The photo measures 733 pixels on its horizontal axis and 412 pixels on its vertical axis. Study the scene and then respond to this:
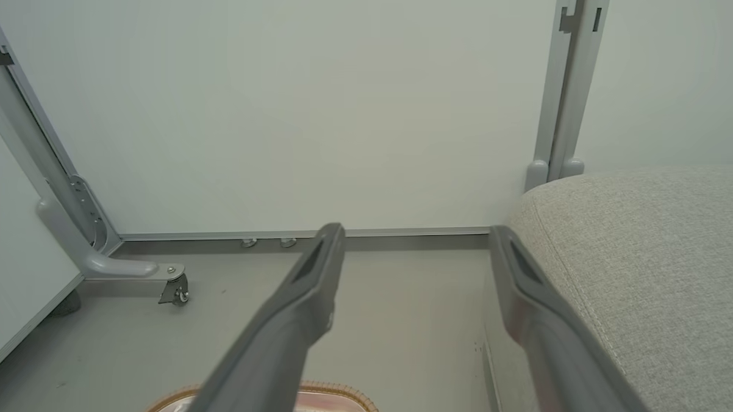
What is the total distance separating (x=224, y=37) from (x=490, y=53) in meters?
0.462

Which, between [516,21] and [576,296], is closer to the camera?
[576,296]

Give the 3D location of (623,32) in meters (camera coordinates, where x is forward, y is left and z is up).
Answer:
(0.566, -0.423, 0.290)

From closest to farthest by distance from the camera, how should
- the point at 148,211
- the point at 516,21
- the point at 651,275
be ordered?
the point at 651,275
the point at 516,21
the point at 148,211

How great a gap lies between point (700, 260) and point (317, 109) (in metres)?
0.627

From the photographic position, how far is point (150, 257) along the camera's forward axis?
3.210 feet

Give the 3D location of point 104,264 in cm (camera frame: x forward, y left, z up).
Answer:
(81.1, 56.6, -12.8)

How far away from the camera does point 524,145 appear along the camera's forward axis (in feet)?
2.259

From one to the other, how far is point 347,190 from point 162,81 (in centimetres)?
40.2

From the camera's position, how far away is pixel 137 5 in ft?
2.179

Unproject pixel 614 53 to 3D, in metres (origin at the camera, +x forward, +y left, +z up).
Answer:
(0.583, -0.420, 0.262)

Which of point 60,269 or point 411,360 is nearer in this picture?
point 411,360

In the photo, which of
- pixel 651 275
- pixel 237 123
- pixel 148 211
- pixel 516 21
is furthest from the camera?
pixel 148 211

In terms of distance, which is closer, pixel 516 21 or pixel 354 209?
pixel 516 21

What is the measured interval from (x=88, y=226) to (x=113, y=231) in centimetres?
5.8

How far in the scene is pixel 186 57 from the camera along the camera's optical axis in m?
0.699

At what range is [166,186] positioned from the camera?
0.854m

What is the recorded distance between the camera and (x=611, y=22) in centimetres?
56.2

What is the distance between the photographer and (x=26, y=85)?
2.514 feet

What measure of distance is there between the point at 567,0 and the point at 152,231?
3.299 ft

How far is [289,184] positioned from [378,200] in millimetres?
196

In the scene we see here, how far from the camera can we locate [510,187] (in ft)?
2.416

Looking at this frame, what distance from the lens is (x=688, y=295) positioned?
230 millimetres
